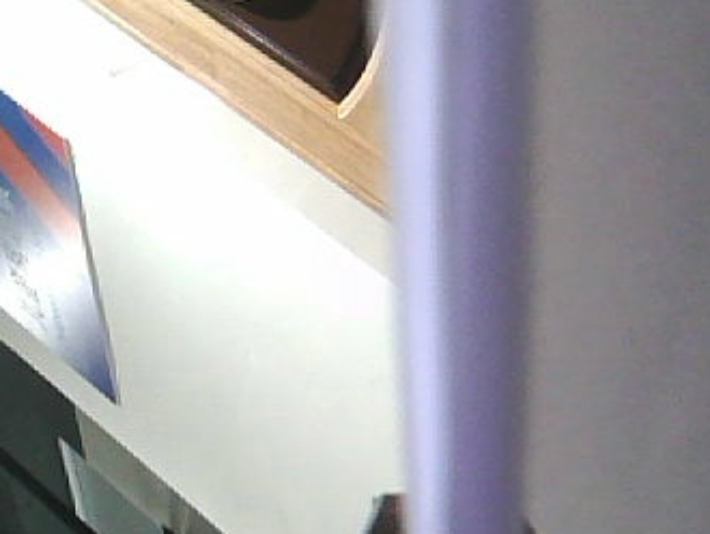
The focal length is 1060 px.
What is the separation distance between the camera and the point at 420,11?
0.177 feet

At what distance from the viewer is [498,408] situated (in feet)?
0.21

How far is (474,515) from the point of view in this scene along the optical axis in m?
0.11

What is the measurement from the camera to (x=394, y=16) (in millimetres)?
69

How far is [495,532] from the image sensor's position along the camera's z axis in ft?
0.34

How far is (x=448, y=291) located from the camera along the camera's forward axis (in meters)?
0.06

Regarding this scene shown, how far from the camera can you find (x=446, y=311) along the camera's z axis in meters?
0.06

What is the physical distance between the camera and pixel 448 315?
59 mm

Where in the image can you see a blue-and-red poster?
(24, 220)
